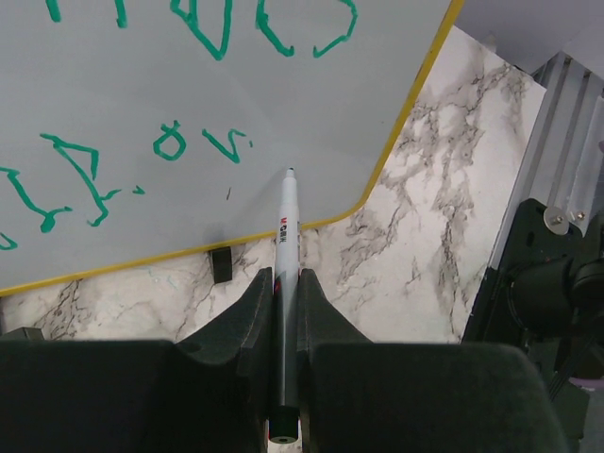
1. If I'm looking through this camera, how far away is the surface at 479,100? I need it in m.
0.393 metres
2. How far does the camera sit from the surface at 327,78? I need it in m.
0.175 metres
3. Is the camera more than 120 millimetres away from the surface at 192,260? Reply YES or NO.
YES
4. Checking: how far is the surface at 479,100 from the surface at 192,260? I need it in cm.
33.7 centimetres
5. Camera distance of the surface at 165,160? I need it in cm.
18.1 centimetres
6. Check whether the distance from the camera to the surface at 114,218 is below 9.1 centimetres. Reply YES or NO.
NO
